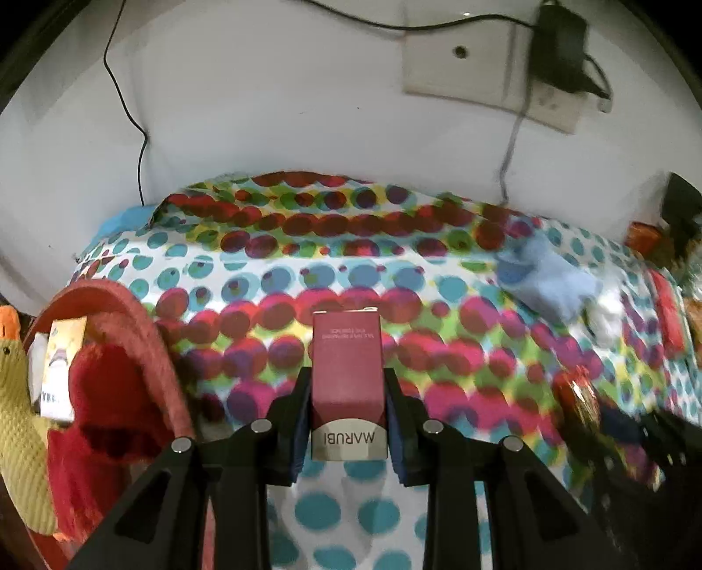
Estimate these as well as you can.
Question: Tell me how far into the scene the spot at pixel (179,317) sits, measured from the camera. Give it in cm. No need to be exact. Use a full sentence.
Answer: From the viewpoint of this photo, the spot at pixel (179,317) is 19 centimeters away.

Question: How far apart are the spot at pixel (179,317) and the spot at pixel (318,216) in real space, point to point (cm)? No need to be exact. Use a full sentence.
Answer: From the spot at pixel (179,317) to the spot at pixel (318,216) it is 16 centimeters.

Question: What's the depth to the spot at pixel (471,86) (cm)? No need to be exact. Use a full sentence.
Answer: The distance between the camera and the spot at pixel (471,86) comes out to 15 centimeters.

